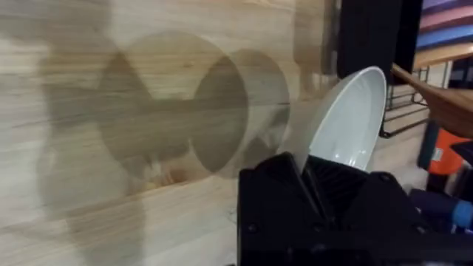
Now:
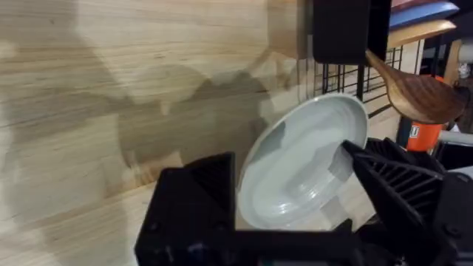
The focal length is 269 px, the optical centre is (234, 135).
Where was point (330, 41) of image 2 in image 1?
[355, 59]
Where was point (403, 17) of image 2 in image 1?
[431, 38]
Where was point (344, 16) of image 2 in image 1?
[371, 35]
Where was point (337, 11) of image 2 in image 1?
[364, 30]
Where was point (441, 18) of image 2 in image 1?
[472, 41]
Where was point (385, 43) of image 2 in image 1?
[411, 63]
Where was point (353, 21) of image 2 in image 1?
[380, 40]
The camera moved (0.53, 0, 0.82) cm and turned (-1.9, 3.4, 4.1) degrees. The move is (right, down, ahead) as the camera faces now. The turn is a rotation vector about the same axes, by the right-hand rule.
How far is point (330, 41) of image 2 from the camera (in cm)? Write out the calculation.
Match in image 1: (355, 59)
Lens distortion: small
Without the rotation = (355, 59) rotated by (1.9, -3.4, -4.1) degrees = (332, 43)
Disparity in x = 332 - 330 = 2 px, too small to triangulate
Depth: about 40.2 cm
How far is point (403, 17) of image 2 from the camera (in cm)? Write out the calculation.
Match in image 1: (431, 38)
Lens distortion: small
Without the rotation = (431, 38) rotated by (1.9, -3.4, -4.1) degrees = (402, 19)
Disparity in y = 19 - 17 = 2 px, too small to triangulate
Depth: about 41.0 cm
